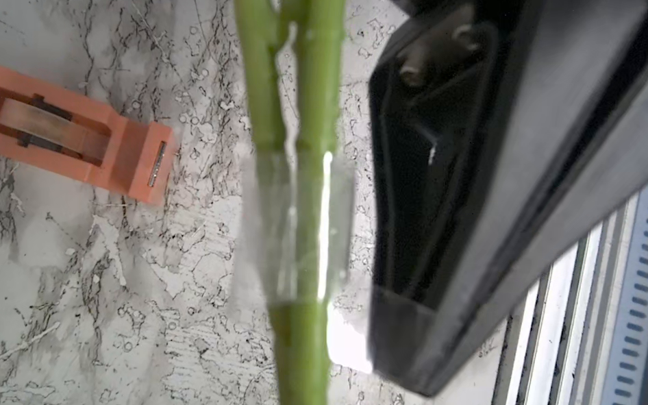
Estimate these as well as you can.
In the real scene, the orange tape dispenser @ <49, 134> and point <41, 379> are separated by 15.2 cm, point to point.
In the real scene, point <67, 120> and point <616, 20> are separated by 24.8 cm, point to point.
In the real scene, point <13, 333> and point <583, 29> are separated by 33.0 cm, point to point.
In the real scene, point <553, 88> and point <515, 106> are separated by 0.7 cm, point to point.
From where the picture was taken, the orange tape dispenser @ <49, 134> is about 23.4 cm away.
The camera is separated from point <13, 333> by 27.9 cm.
